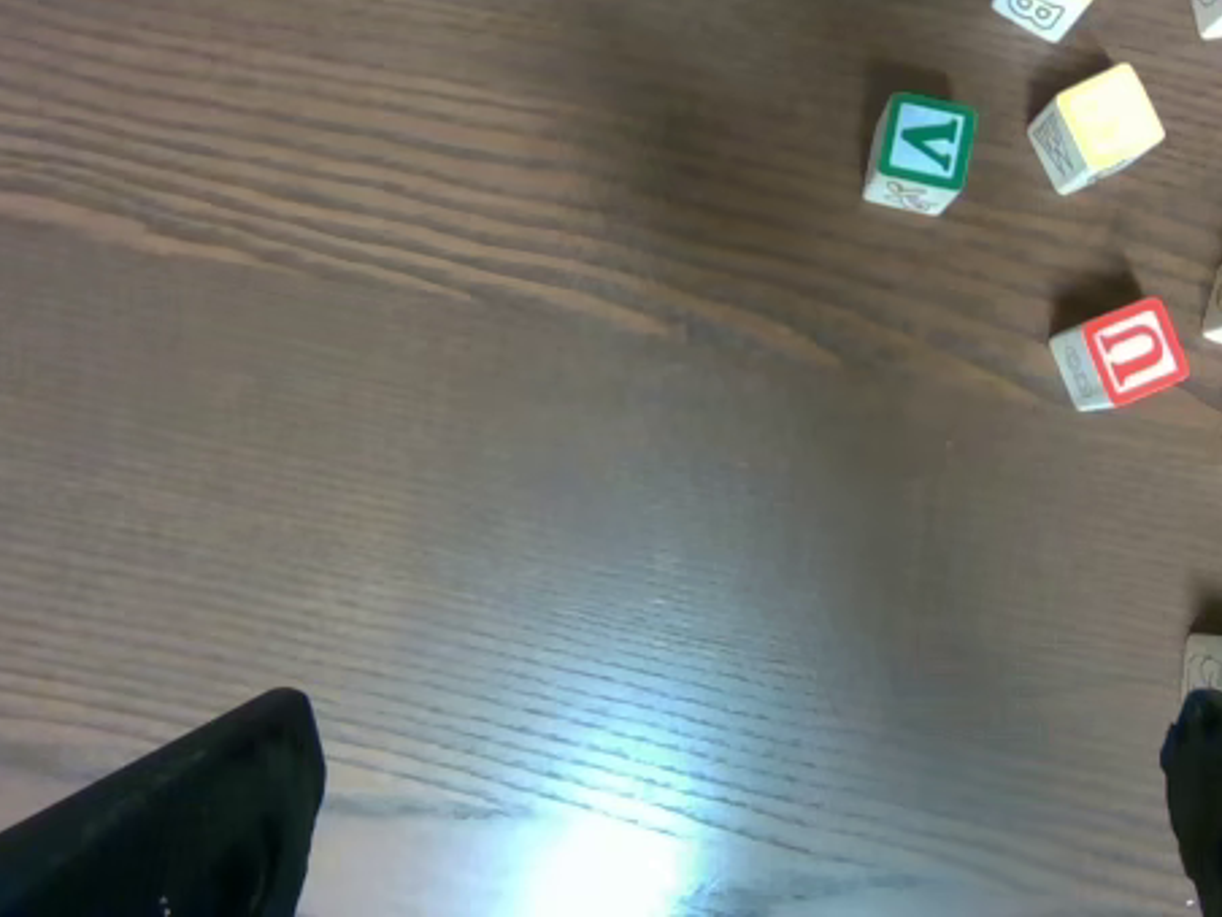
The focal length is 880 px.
Operator: What width must the gripper clear to close on the yellow block at <1104, 104> (centimetres)? Roughly is fine. Don't use digits.
Robot: Three centimetres.
Operator: How much distance separates the camera from the yellow block at <1104, 104> (centimetres)? Roughly is fine. Don't use digits.
Robot: Thirty centimetres.
